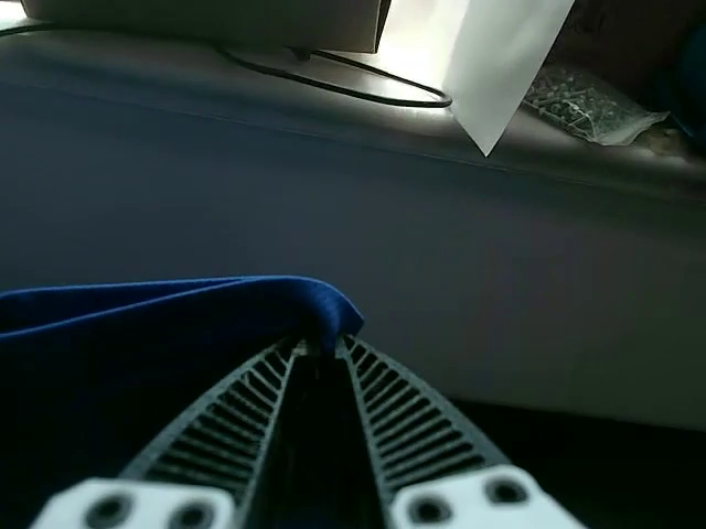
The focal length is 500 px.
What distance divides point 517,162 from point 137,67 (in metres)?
0.23

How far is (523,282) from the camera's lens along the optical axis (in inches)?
14.81

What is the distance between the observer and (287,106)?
0.30 meters

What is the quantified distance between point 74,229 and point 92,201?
3.3cm

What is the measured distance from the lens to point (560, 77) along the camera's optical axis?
0.36 metres

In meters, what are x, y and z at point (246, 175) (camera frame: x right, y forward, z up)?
(-0.067, 0.330, 0.054)

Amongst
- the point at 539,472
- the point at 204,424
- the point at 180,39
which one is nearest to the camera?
the point at 204,424

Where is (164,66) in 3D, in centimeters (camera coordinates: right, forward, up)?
(-10.6, 29.1, 11.1)

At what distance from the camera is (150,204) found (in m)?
0.35

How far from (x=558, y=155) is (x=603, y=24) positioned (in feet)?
0.42

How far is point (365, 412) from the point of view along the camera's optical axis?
10.1 centimetres

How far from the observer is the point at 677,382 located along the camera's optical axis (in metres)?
0.44

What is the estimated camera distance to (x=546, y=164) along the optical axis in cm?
31.3

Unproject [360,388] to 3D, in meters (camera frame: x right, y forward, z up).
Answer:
(0.003, 0.109, -0.028)

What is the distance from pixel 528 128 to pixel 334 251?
15.4 centimetres

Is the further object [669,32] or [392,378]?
[669,32]

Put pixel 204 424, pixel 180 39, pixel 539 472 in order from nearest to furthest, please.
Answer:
pixel 204 424 < pixel 180 39 < pixel 539 472

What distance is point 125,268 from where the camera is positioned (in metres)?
0.39

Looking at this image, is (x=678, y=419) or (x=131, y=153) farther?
(x=678, y=419)

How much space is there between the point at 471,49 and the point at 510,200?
0.328 feet

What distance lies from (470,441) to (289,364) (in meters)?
0.04

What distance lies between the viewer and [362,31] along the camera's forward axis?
0.31m
